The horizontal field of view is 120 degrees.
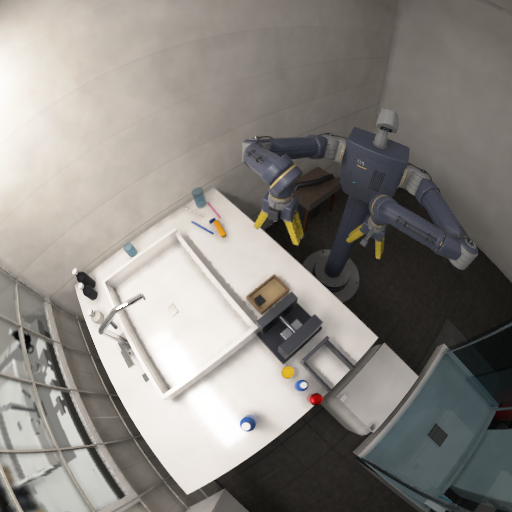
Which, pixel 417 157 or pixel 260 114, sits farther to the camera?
pixel 417 157

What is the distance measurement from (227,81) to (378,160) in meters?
0.89

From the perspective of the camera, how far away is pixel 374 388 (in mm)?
1216

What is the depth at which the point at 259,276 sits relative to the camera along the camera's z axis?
122.1cm

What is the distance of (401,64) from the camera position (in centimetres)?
167.1

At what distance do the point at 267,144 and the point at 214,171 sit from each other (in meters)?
0.77

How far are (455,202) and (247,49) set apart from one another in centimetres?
273.2

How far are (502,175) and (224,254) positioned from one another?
2.80 m

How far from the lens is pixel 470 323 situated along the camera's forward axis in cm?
170.4

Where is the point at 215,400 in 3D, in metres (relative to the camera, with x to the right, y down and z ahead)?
(-0.175, 0.624, 0.914)

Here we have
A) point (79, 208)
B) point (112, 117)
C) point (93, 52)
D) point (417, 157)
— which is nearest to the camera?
point (93, 52)

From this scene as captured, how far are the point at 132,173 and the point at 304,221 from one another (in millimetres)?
1607

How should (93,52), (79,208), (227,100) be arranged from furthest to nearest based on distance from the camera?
(227,100) → (79,208) → (93,52)

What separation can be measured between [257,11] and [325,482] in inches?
119.97

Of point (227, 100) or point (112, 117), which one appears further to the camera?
point (227, 100)

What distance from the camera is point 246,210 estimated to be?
202.2 centimetres

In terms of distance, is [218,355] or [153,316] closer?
[218,355]

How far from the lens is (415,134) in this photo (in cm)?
212.5

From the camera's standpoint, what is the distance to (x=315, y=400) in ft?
2.60

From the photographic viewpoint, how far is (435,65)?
1.39 meters

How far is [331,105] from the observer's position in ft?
5.79

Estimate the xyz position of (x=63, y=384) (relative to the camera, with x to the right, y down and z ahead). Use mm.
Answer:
(-935, 624, 803)

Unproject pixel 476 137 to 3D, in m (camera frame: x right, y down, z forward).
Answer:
(2.213, -1.189, 1.514)
